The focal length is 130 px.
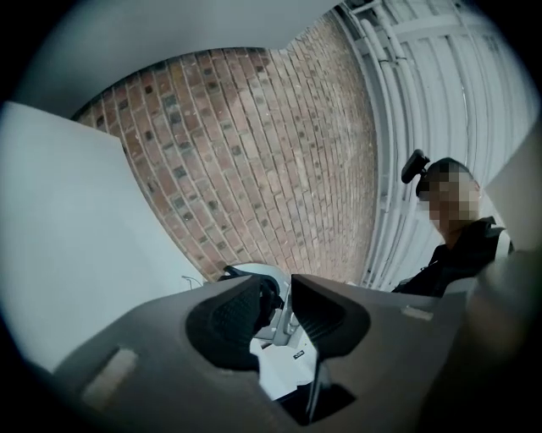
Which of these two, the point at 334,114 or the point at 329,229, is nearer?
the point at 334,114

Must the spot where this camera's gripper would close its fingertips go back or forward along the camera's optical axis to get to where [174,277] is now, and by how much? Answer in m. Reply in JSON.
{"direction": "forward", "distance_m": 0.223}

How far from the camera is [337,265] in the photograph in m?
1.235

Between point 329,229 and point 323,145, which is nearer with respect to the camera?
point 323,145

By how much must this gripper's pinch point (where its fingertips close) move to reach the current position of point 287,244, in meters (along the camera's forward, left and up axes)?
(0.661, -0.080, -0.148)

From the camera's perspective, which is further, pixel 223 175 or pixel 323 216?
pixel 323 216

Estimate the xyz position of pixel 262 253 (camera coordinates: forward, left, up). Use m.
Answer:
(0.696, 0.062, -0.231)

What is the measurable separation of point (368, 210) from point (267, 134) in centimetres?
137.4

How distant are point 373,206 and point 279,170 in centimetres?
139.1

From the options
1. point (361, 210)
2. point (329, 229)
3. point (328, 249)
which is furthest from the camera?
point (361, 210)

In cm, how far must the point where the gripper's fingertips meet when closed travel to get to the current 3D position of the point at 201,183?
48.2

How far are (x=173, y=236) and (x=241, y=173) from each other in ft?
1.300

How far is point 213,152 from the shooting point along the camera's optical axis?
1.463ft

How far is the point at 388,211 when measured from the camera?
123.7cm

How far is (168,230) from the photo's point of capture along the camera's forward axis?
1.429 ft

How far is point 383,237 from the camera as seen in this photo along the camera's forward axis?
146.1cm

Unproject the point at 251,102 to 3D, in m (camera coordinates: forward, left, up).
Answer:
(0.442, 0.094, 0.469)

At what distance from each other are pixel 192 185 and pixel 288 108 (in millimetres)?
567

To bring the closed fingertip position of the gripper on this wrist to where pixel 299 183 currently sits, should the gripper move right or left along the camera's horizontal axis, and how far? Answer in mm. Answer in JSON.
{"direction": "right", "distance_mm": 135}

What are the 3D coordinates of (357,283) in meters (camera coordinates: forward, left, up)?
(2.062, -1.671, -1.418)

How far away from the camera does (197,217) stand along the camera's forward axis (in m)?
0.486

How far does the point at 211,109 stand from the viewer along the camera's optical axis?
38.6 cm

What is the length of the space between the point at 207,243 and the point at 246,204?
0.254 metres

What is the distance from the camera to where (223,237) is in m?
0.563

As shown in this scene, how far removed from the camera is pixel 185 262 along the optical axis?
1.523 ft

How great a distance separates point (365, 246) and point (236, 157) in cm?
191.9

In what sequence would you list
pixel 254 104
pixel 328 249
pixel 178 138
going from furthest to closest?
pixel 328 249
pixel 254 104
pixel 178 138
